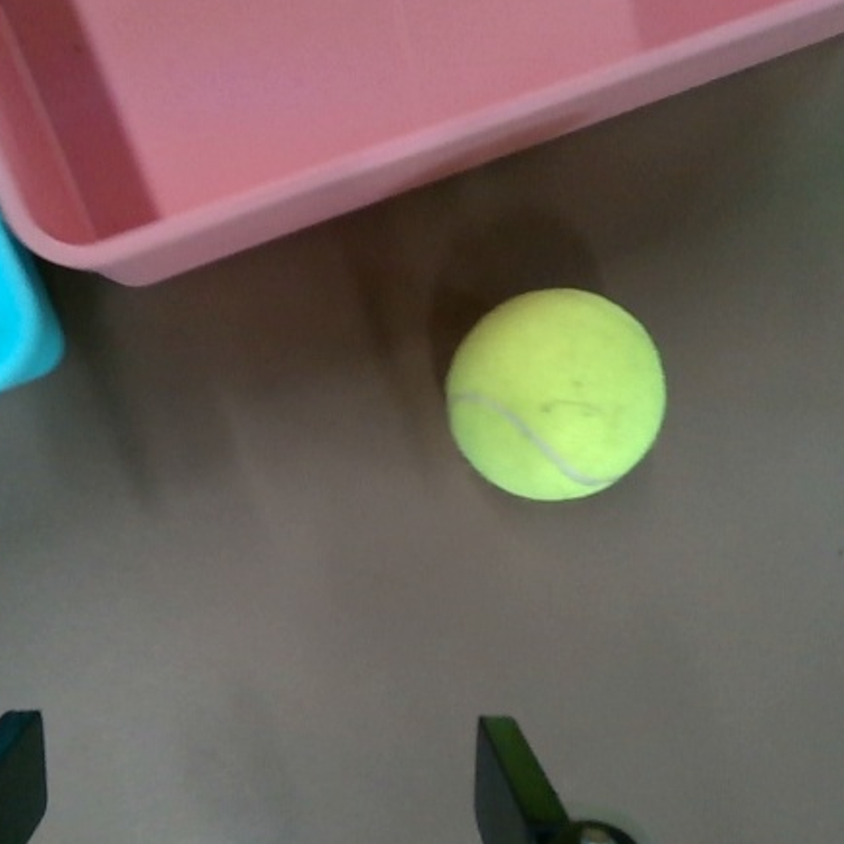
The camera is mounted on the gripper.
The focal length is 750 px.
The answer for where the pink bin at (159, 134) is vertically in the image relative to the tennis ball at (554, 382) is up.
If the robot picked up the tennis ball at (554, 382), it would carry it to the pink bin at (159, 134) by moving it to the left in the frame.
